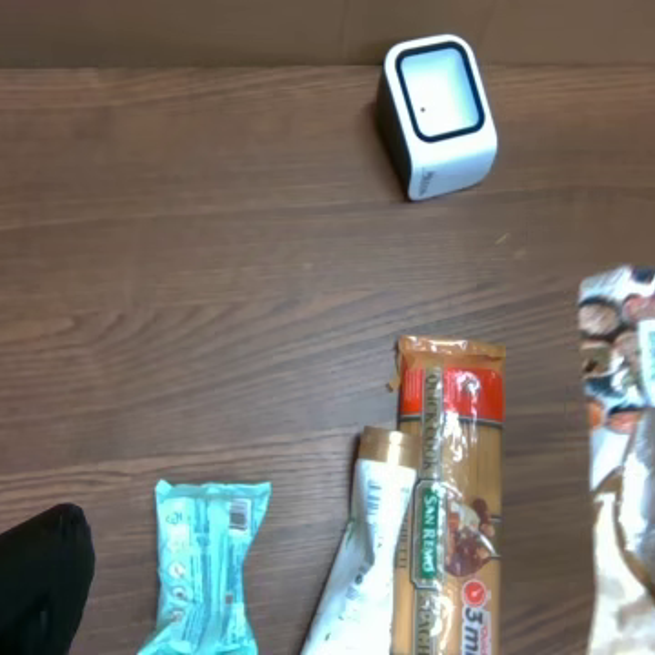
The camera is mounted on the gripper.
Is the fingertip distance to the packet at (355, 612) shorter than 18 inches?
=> yep
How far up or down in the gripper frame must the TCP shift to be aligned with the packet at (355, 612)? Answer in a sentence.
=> The up/down offset of the packet at (355, 612) from the tool axis, in the gripper's own frame, is 11.7 inches down.
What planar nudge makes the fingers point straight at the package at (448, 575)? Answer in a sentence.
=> Relative to where the gripper currently aims, the package at (448, 575) lies 1.7 inches to the right and 11.5 inches down.
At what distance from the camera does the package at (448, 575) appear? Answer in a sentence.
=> From the viewpoint of this photo, the package at (448, 575) is 17.6 inches away.
